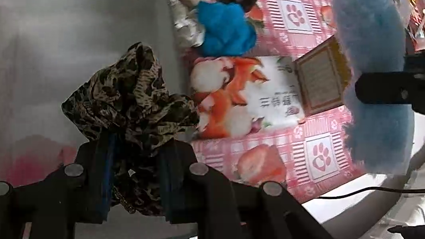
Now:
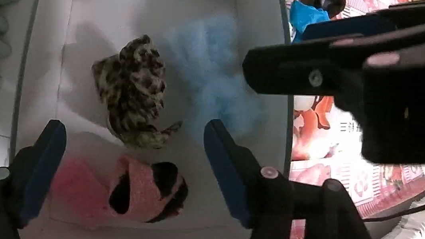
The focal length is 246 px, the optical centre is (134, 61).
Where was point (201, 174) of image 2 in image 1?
hidden
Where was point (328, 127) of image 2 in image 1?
[245, 103]
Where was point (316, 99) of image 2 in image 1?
[225, 79]
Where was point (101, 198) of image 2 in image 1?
hidden
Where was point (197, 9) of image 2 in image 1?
[116, 25]
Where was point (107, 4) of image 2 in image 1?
[43, 32]
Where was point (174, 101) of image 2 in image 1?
hidden
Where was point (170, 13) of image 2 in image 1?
[93, 32]
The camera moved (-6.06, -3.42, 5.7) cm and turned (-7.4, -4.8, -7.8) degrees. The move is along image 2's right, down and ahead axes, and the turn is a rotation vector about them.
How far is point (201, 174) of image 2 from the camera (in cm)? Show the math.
In image 1: hidden, so can't triangulate
Estimated depth ≈ 23.5 cm
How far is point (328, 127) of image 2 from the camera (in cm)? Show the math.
In image 1: (245, 103)
Lens distortion: too large to triangulate
Estimated depth ≈ 18.5 cm
